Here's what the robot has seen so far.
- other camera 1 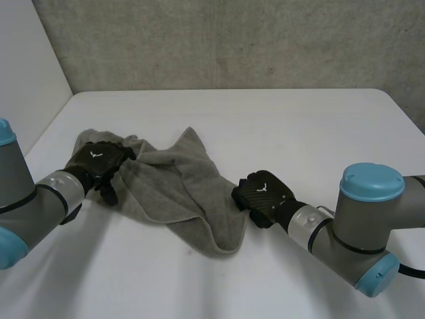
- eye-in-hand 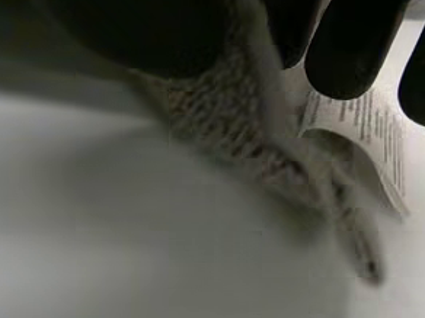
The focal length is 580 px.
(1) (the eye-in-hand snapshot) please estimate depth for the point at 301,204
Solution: About 0.160 m.
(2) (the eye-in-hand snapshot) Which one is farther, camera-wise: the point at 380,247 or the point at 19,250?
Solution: Probably the point at 380,247.
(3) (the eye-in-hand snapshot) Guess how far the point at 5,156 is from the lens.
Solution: Looks like 0.146 m.
